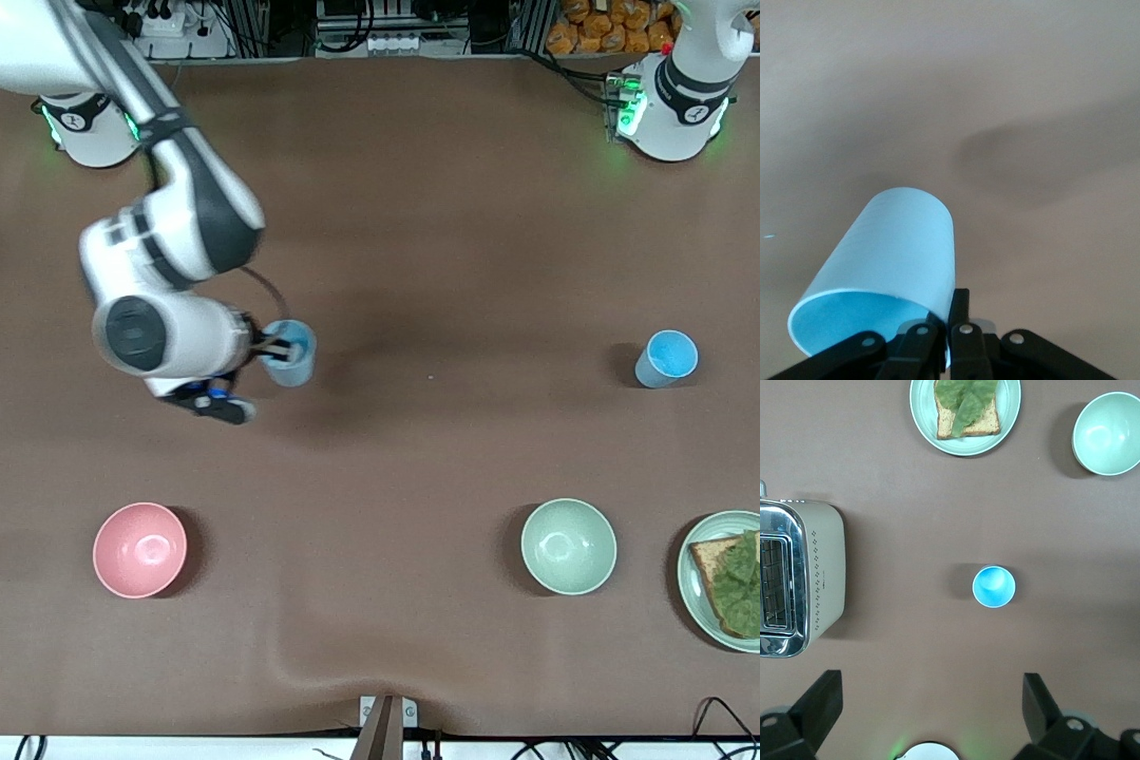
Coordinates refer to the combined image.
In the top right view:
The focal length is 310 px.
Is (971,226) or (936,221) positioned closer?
(936,221)

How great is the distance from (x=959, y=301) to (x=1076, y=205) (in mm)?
187

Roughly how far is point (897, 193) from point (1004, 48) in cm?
13.5

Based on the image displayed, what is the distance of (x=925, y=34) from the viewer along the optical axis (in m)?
0.226

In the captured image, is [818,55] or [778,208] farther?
[778,208]

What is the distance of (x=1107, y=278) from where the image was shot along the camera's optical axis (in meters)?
0.328

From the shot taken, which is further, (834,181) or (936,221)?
(834,181)

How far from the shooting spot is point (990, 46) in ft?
0.739

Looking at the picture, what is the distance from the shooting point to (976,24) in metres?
0.219

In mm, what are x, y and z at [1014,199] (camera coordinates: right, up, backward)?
(61, -9, -288)

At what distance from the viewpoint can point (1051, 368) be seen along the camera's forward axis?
0.296ft

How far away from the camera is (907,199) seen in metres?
0.180

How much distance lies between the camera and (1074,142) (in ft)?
0.836

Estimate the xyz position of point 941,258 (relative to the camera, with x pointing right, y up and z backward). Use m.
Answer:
(-0.004, -0.035, -0.155)

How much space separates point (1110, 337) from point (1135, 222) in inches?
7.08

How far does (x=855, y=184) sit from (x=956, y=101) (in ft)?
0.406

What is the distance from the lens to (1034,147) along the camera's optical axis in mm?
261

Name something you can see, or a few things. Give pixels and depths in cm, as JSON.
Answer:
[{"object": "cup", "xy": [887, 253], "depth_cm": 13.9}]
